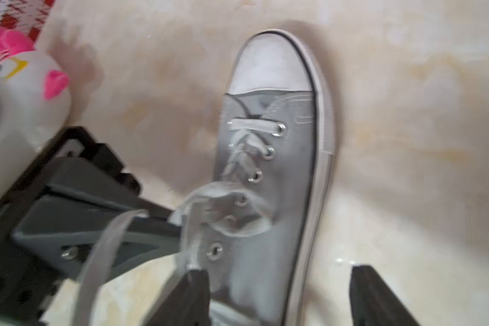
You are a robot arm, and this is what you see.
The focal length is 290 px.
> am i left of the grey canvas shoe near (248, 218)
No
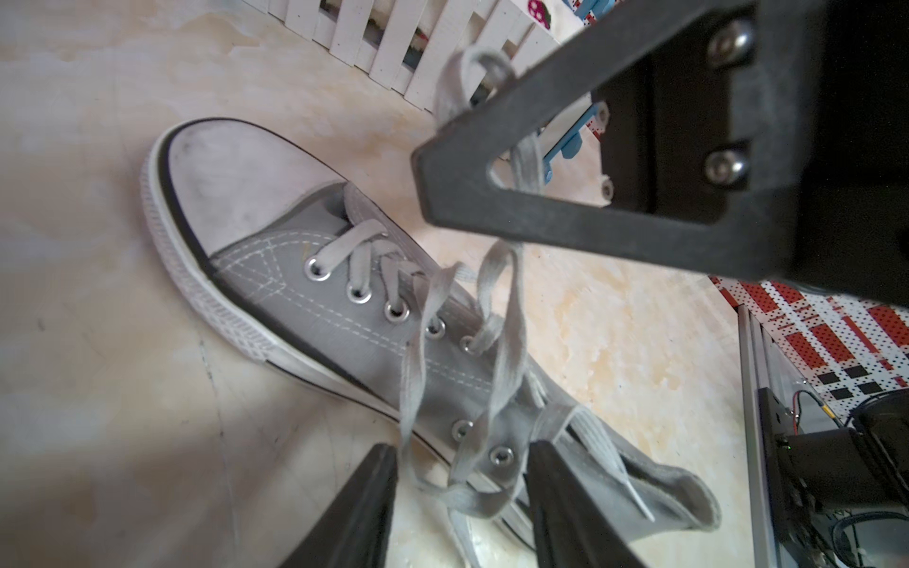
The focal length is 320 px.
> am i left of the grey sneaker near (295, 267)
No
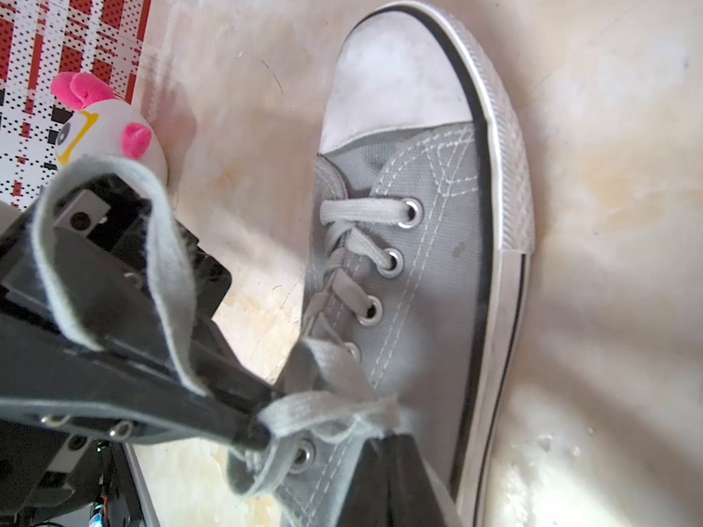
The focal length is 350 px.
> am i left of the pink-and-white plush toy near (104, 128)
No
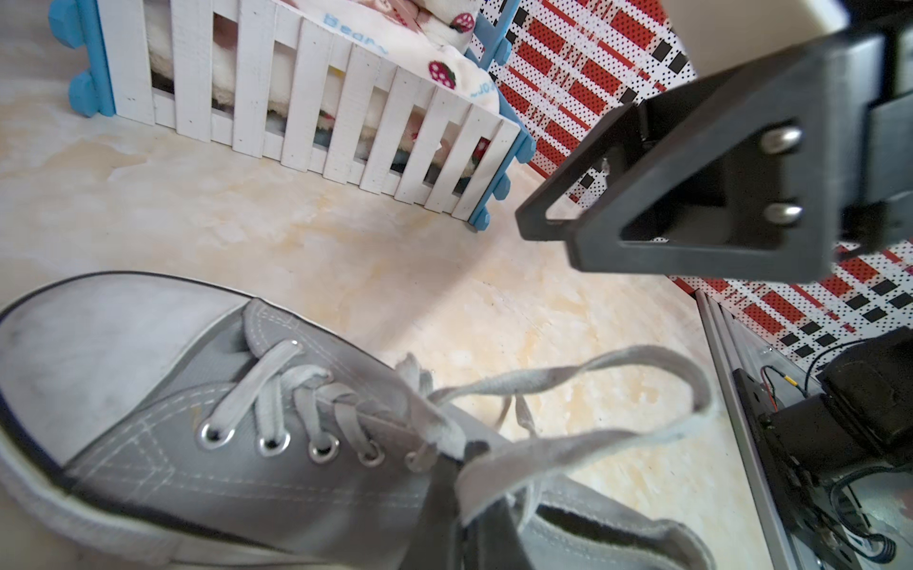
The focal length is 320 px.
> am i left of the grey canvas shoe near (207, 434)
No
